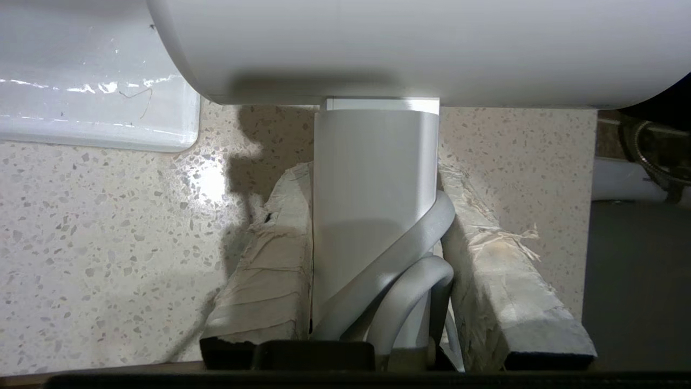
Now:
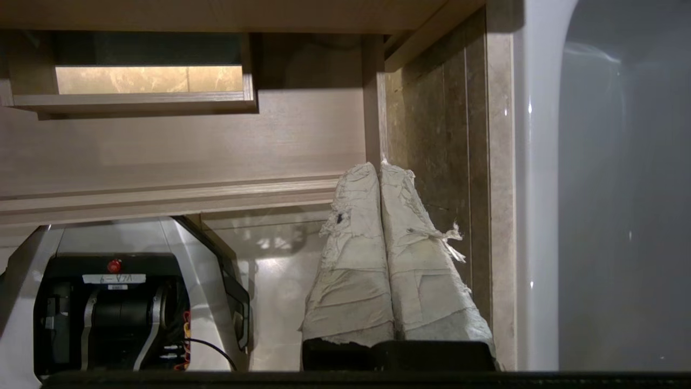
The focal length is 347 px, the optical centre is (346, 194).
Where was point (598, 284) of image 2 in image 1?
out of view
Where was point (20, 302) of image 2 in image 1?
out of view
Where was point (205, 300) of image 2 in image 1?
out of view
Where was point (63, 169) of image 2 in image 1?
out of view
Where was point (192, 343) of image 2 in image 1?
out of view
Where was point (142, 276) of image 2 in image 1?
out of view
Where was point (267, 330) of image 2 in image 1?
out of view
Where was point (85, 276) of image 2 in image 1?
out of view
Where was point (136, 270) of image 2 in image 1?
out of view
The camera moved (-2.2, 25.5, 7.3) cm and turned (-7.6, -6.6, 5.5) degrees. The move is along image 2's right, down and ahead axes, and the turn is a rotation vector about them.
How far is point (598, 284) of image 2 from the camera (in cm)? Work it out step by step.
In image 1: out of view, so can't triangulate
Depth ~ 52.1 cm
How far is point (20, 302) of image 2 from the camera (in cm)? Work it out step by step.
In image 1: out of view, so can't triangulate
Depth ~ 69.6 cm
